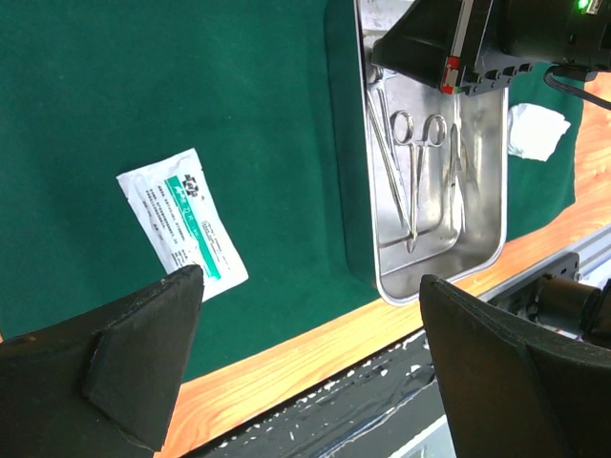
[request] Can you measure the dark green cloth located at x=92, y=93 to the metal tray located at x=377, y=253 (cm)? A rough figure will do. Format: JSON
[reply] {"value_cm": 20}
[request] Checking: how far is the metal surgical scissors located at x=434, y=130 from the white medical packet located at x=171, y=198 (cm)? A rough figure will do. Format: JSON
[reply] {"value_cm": 24}
